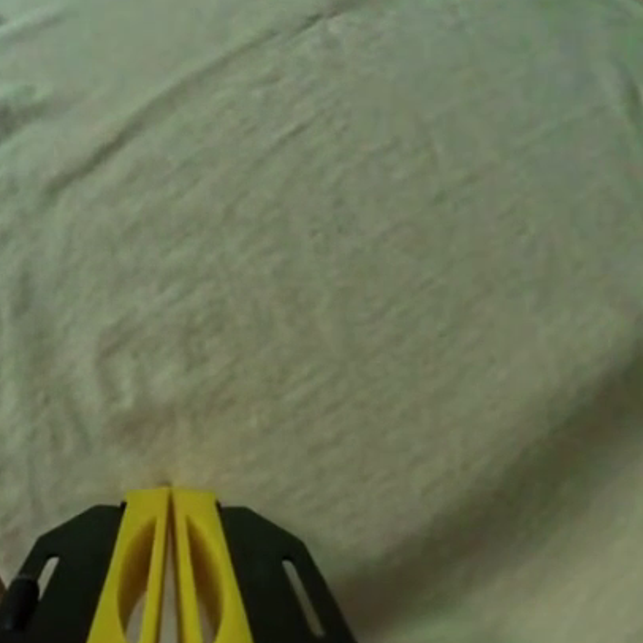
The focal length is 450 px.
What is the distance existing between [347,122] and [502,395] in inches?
10.21

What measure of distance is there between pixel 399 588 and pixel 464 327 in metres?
0.210

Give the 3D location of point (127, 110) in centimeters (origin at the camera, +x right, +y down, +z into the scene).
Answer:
(-16.5, -22.1, 40.8)

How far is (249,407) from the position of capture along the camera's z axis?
33.6cm

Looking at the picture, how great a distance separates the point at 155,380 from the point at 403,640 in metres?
0.298

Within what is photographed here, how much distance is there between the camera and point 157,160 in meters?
0.393

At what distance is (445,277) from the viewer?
0.374 metres

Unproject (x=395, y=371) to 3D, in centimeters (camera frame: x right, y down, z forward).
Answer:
(5.6, 3.5, 35.1)

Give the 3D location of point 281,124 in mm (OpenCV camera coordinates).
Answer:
(-25, -179, 407)

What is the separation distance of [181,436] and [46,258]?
20.8 centimetres

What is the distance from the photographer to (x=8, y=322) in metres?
0.343

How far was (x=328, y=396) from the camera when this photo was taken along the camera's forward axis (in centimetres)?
34.2

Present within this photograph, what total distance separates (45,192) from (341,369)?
0.317 meters

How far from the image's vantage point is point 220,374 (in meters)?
0.341

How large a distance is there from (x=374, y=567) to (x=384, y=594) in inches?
1.02

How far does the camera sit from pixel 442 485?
332 mm

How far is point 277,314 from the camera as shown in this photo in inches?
14.07

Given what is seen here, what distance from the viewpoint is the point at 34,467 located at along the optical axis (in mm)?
307
